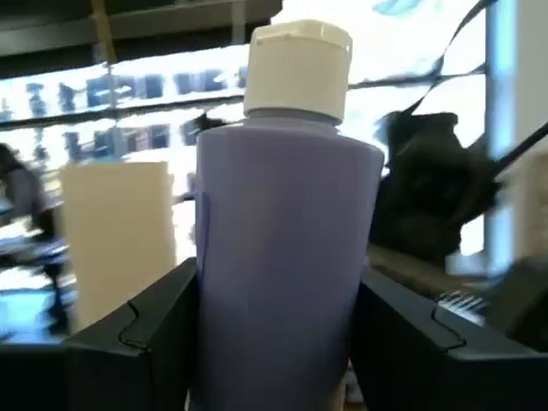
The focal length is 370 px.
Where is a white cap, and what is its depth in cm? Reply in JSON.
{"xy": [299, 64], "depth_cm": 7.9}
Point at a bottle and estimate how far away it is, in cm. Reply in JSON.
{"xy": [289, 176], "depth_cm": 7.5}
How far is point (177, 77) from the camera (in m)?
3.129
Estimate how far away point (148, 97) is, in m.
3.199
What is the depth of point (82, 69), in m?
3.181
